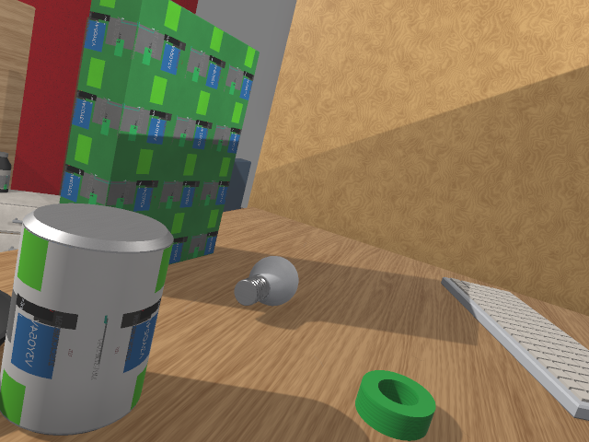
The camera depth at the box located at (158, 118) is 42.5 centimeters.
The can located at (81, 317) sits 22.1 centimeters from the camera.
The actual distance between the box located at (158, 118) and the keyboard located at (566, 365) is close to 50.2 centimeters.
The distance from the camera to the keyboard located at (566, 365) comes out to 46.1 centimeters.
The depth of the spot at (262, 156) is 95.3 centimeters.
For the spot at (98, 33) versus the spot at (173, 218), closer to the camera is the spot at (98, 33).
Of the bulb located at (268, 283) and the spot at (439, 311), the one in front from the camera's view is the bulb located at (268, 283).
